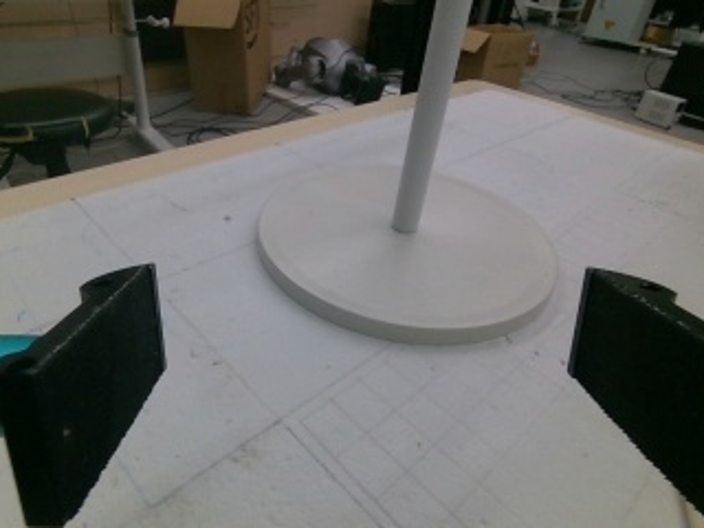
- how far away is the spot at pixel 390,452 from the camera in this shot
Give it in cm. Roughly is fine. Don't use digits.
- twenty centimetres
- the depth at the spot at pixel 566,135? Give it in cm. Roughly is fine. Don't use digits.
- sixty-two centimetres
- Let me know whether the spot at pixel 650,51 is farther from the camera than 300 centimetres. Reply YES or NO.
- YES
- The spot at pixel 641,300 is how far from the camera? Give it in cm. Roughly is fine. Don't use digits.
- eight centimetres
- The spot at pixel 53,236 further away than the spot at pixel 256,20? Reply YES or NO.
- NO
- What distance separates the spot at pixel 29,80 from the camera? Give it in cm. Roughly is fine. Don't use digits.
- one hundred sixty-two centimetres
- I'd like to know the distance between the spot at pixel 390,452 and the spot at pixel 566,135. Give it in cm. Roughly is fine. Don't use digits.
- fifty-five centimetres
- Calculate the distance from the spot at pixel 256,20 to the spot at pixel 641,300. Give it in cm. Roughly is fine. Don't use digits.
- two hundred fifty-eight centimetres
